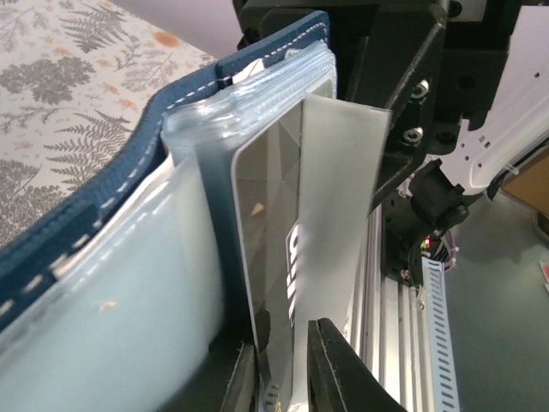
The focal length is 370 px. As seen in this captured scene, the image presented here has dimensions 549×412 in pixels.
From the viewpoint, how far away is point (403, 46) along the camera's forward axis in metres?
0.11

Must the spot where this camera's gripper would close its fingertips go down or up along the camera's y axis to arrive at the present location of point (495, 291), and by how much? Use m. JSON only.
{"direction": "down", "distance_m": 0.112}

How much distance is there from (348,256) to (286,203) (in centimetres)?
2.8

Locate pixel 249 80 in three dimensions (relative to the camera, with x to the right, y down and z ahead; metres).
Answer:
(-0.005, -0.026, 0.076)

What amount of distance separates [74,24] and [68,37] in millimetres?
41

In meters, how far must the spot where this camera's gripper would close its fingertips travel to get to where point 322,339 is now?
0.02

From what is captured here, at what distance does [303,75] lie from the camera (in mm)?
90

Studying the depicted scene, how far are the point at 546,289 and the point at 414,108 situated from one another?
2.502 feet

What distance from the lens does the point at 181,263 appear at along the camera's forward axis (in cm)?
6.4

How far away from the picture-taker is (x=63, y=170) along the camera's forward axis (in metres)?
0.44

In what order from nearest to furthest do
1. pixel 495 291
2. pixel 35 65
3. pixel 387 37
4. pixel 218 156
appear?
pixel 218 156 → pixel 387 37 → pixel 35 65 → pixel 495 291

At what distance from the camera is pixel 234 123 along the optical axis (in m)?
0.07

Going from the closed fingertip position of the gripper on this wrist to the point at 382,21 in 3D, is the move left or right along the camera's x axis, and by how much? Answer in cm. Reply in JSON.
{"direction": "right", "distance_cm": 3.0}

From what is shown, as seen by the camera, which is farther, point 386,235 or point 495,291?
point 495,291

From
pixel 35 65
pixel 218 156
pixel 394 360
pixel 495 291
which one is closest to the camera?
pixel 218 156

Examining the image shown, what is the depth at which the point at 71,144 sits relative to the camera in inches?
18.32

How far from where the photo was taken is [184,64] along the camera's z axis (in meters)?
0.66

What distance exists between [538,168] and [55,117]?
3.050 feet

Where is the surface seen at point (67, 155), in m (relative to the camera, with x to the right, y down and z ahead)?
(-0.253, -0.061, 0.452)

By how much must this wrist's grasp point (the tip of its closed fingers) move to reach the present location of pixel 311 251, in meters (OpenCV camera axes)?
(0.007, -0.022, 0.003)

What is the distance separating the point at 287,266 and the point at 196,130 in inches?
1.76

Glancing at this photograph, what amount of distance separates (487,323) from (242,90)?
63.9cm

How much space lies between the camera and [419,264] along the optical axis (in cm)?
58.0

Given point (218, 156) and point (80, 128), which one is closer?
point (218, 156)

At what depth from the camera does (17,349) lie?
0.144 feet

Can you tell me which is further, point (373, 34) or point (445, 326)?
point (445, 326)

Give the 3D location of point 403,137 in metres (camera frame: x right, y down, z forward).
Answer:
(0.048, -0.025, 0.137)
